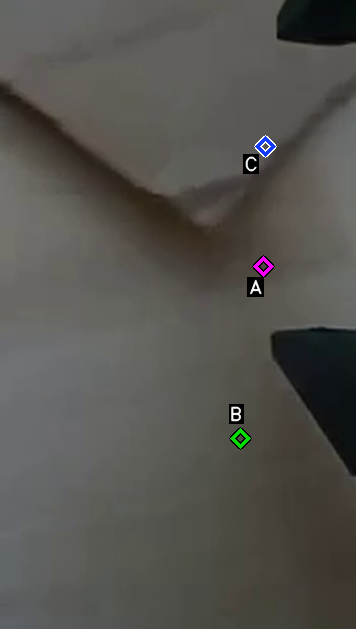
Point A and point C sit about 0.030 m from each other.
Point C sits 0.145 m from the camera.
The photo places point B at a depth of 0.122 m.
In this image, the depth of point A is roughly 0.135 m.
